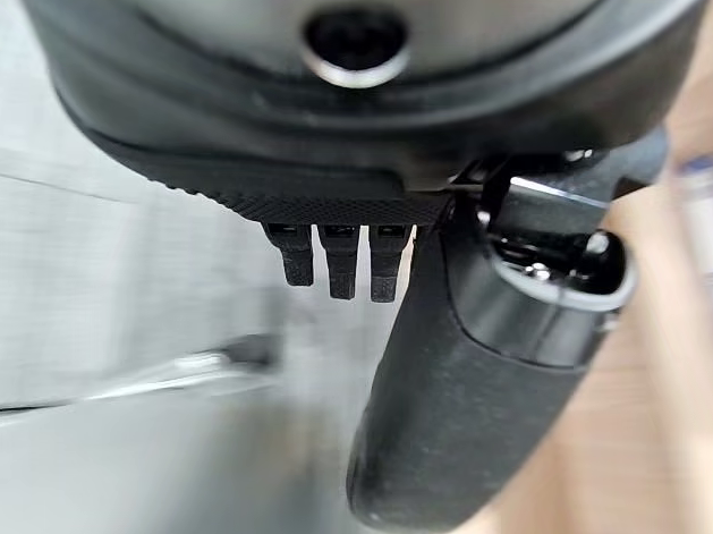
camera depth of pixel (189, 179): 6.9 centimetres
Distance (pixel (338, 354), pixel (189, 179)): 61.7 centimetres
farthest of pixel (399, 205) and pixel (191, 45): pixel (399, 205)
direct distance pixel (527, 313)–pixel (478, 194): 2.4 centimetres
